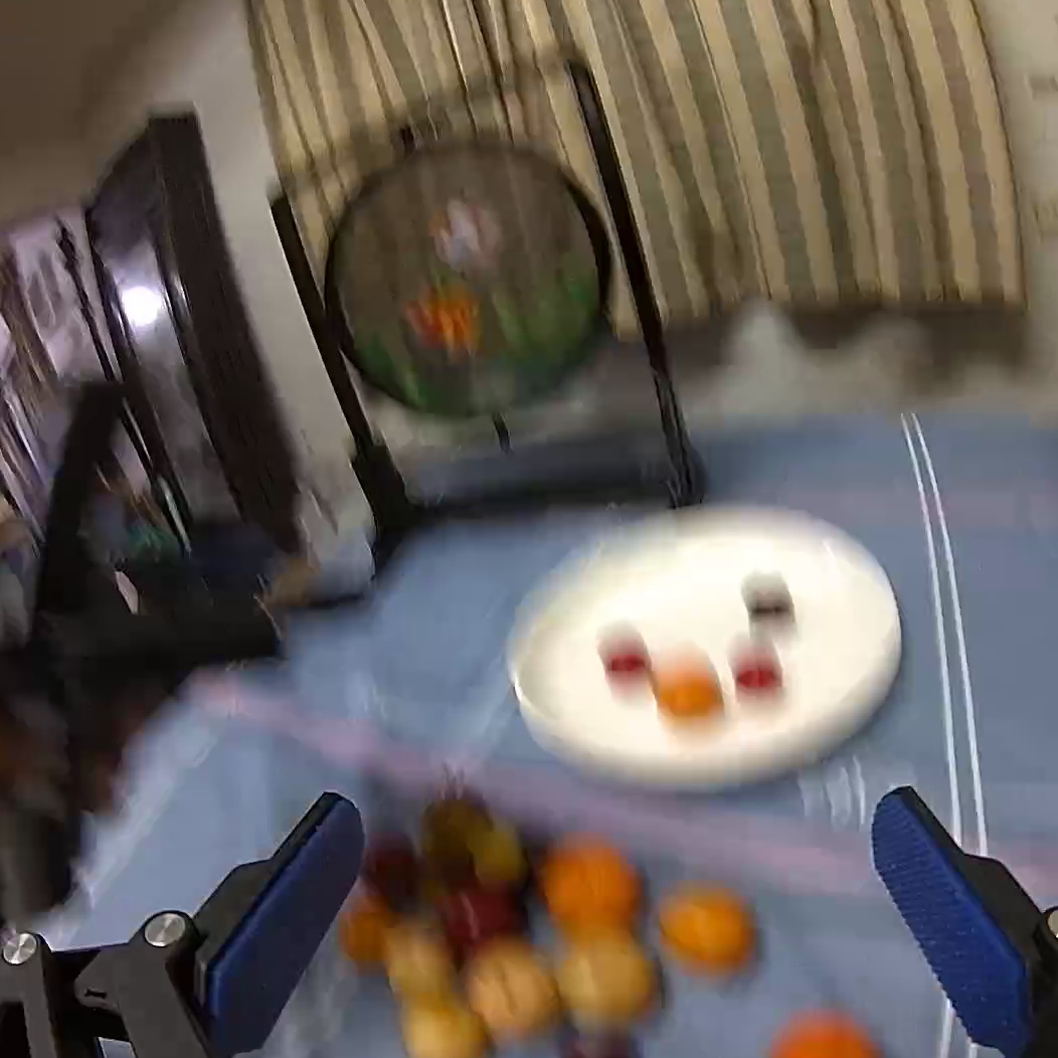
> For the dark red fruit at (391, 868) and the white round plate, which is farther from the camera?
white round plate
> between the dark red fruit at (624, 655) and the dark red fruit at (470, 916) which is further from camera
dark red fruit at (624, 655)
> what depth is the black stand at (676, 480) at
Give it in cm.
54.6
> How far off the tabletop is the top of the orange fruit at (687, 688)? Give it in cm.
3.2
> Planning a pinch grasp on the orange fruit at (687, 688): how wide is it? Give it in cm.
3.8
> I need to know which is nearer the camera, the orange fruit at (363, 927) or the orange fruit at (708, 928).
orange fruit at (708, 928)
